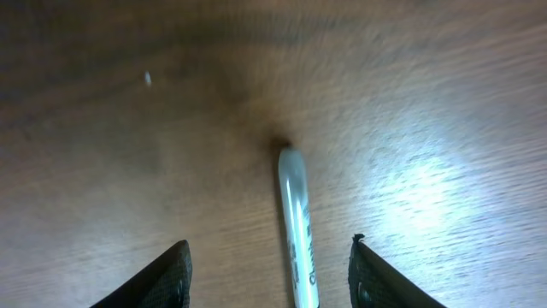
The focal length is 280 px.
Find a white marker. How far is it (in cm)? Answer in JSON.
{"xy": [293, 184], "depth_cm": 11.6}
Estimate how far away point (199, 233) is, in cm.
13.5
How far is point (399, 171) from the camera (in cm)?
12.2
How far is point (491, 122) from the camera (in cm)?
11.4
